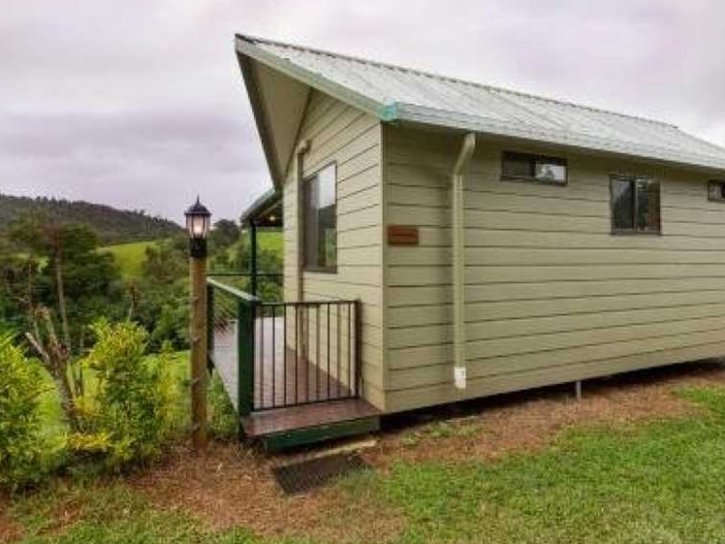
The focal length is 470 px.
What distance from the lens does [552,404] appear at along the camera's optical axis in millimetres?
5279

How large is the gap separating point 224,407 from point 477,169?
357cm

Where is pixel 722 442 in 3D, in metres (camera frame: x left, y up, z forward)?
(-3.11, -1.47, 4.21)

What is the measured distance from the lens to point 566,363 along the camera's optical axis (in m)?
5.41

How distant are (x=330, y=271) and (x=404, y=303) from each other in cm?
151

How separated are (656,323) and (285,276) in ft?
17.7

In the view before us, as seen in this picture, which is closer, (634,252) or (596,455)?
(596,455)

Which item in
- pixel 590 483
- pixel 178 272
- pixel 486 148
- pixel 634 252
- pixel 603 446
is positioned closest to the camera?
pixel 590 483

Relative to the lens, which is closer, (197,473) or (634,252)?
(197,473)

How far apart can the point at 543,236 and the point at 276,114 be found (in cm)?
405

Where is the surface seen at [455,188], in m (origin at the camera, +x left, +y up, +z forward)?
(-0.88, 0.80, 4.49)

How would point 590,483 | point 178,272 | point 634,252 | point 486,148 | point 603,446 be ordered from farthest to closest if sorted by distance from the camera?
1. point 178,272
2. point 634,252
3. point 486,148
4. point 603,446
5. point 590,483

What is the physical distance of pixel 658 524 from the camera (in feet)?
9.48

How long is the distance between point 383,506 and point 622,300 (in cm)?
425

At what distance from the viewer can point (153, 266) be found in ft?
65.4

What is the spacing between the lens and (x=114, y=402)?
11.6 feet

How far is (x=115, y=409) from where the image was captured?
3539 millimetres

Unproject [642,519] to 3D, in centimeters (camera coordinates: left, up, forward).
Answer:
(-169, -149, 294)

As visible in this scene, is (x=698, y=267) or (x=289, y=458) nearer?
(x=289, y=458)

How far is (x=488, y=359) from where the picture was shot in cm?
486

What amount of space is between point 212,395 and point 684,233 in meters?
6.50

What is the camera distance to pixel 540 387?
5.38 meters

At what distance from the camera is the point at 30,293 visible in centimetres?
349
